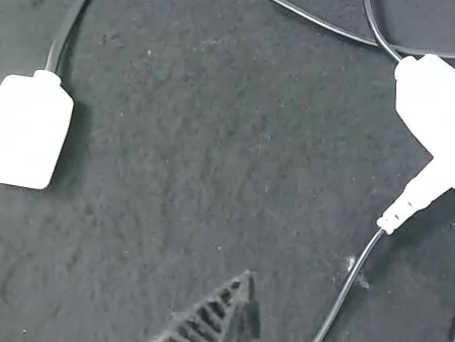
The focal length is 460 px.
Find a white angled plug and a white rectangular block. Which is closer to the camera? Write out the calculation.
White angled plug: at (452, 126), depth: about 18.2 cm
White rectangular block: at (20, 126), depth: about 21.4 cm
Compare the depths: 18.2 < 21.4
Answer: white angled plug
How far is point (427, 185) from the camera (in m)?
0.18
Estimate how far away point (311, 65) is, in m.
0.22
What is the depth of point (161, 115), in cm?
22.3
